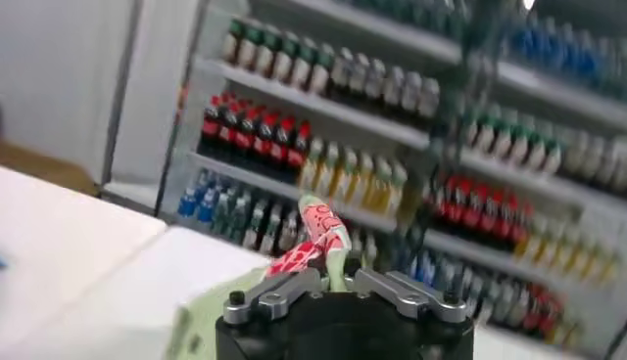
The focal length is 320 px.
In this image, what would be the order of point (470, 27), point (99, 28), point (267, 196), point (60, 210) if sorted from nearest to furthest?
point (60, 210) < point (470, 27) < point (267, 196) < point (99, 28)

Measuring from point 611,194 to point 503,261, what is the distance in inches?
20.69

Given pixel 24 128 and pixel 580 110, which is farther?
pixel 24 128

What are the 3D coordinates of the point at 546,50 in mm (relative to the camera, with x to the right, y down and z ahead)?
(885, -514, 1217)

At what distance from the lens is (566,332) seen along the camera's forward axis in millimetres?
1394

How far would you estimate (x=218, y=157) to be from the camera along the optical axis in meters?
1.299

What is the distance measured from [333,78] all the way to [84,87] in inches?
59.81

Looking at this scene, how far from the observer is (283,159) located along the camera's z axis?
128.6 centimetres

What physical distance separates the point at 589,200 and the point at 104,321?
1.625 metres

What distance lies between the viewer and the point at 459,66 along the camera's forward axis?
1200 mm

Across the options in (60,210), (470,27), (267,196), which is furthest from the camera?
(267,196)

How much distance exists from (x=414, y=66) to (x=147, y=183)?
163.8 cm

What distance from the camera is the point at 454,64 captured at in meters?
1.251

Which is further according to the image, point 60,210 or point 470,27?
point 470,27

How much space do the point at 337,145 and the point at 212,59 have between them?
60.5 centimetres

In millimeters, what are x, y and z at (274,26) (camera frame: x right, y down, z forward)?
(-177, -721, 1464)

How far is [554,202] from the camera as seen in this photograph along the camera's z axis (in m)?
1.632

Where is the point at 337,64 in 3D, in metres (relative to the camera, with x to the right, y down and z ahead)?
(0.091, -0.461, 1.226)

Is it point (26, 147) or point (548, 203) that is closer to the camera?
point (548, 203)

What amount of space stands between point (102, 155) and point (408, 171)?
1.764 metres

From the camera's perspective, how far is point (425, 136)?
125.5cm

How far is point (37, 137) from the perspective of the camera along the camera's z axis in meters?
1.923

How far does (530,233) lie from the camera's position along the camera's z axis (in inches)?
52.24
